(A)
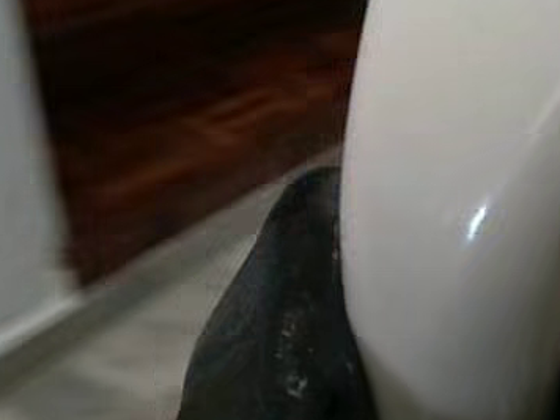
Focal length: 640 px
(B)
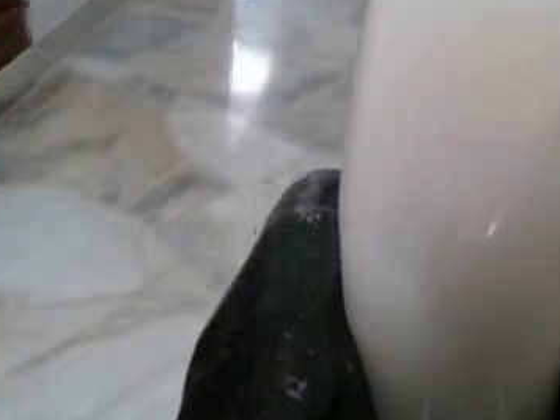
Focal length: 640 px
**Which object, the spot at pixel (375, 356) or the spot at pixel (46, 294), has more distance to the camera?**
The spot at pixel (46, 294)

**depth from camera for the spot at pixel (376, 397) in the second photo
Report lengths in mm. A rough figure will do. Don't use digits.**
Sixty-three millimetres

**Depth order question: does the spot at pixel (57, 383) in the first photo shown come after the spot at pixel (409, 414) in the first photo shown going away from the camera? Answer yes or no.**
Yes

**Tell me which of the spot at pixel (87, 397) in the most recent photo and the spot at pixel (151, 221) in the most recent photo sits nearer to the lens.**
The spot at pixel (87, 397) in the most recent photo

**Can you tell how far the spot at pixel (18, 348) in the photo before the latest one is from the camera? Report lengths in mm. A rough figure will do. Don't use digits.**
Eight hundred eighty-nine millimetres

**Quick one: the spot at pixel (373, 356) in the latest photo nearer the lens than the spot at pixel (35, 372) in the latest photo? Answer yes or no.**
Yes

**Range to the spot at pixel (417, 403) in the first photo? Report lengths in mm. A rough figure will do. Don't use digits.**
Sixty-two millimetres

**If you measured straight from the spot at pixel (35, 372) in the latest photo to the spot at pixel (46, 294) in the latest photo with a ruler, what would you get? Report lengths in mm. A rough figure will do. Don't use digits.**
One hundred thirty-six millimetres

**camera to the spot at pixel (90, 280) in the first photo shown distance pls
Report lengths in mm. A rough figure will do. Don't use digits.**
Nine hundred twenty-five millimetres

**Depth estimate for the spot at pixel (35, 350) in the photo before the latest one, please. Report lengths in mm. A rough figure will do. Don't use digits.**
Nine hundred fourteen millimetres

